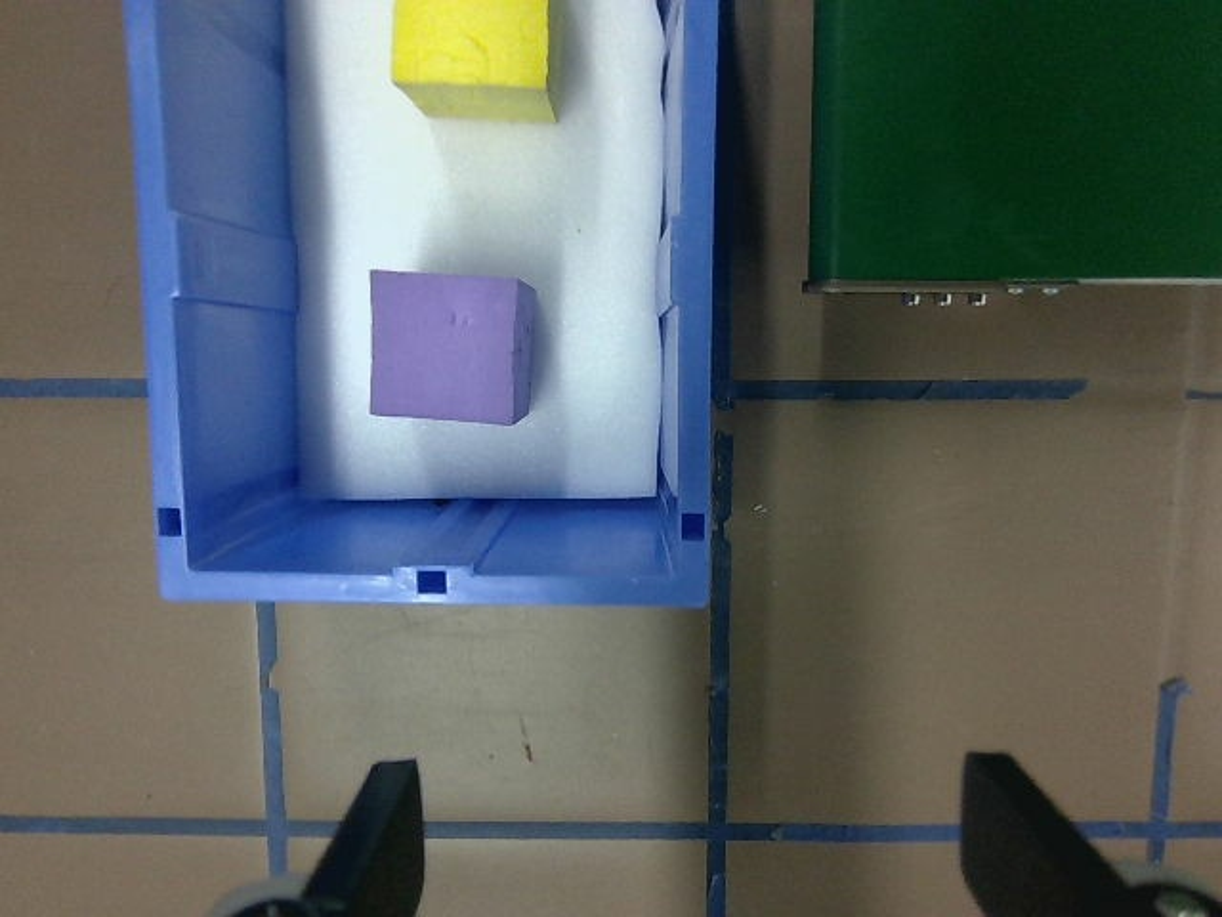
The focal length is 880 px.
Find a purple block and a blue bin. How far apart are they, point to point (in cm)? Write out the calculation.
Purple block: pixel (451, 335), depth ≈ 36.0 cm
Blue bin: pixel (239, 533), depth ≈ 36.8 cm
Gap across the image ≈ 12.1 cm
Depth gap = 36.8 - 36.0 = 0.8 cm
Total distance = √(gap across the image² + depth gap²) = √(12.1² + 0.8²) = 12.1 cm
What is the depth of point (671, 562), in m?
0.35
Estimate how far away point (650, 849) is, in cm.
48.0
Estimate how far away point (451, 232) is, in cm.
40.6
